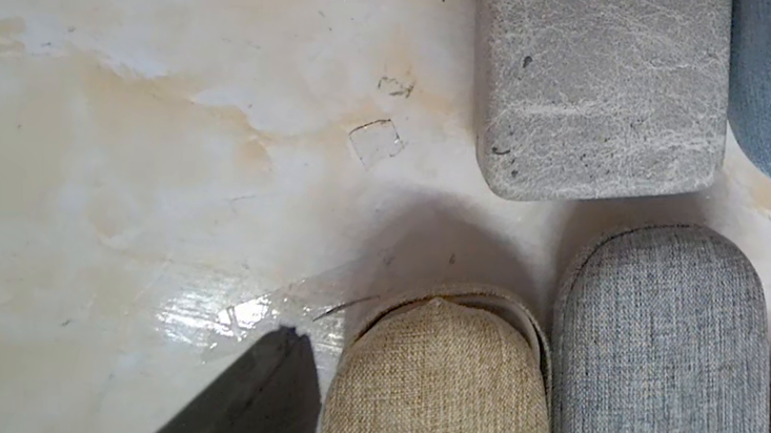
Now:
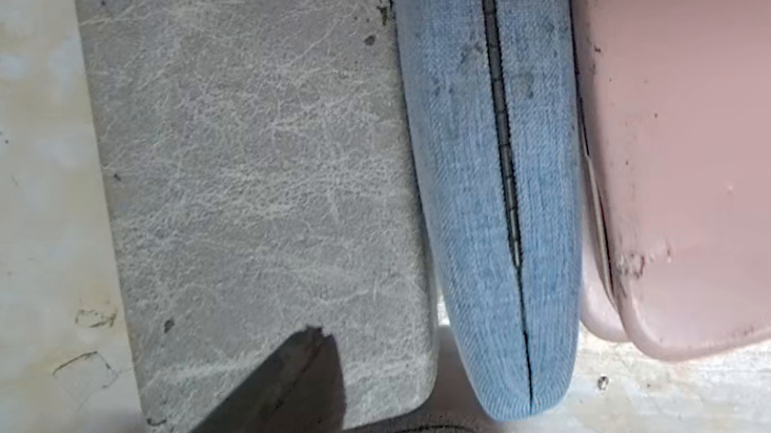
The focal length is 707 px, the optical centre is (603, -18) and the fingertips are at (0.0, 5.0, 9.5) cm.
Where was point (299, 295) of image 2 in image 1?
[634, 57]
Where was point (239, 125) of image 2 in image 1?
out of view
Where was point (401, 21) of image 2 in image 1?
out of view
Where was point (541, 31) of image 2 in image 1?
out of view
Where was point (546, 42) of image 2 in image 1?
out of view
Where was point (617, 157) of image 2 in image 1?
out of view
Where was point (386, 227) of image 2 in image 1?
[710, 9]
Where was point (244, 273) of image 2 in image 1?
[594, 26]
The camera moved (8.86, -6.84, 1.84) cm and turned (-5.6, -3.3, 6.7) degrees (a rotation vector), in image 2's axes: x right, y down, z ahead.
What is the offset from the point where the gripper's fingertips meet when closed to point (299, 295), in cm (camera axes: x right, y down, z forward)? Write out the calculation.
In image 1: (634, 57)
Lens distortion: small
Corrected for the turn = (634, 57) rotated by (5.6, 3.3, -6.7) degrees = (679, -19)
Shift in x = 679 - 299 = 380 px
Pixels from centre = 679 - 603 = 76 px
Depth = (focal length · move right - pixels from centre · move ahead) / shift = (707 · 8.86 - 76 · 1.84) / 380 = (6264.02 - 139.84) / 380 = 6124.18 / 380 = 16.1 cm
Right of the camera ≈ -7.0 cm
Down from the camera ≈ 6.7 cm
From the fingertips = (right, down, depth) - fingertips = (-7.0, 6.7, 16.1) - (0.0, 5.0, 9.5) = (-7.0, 1.7, 6.6) cm
Would closing now pinch that exact spot? no
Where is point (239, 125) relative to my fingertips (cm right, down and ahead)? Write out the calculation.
In image 1: out of view, so can't triangulate
Depth by eye ≈ 15.4 cm
Right of the camera ≈ -8.0 cm
Down from the camera ≈ 2.9 cm
From the fingertips = (right, down, depth) - fingertips = (-8.0, 2.9, 15.4) - (0.0, 5.0, 9.5) = (-8.0, -2.1, 5.9) cm
Would closing now pinch that exact spot? no
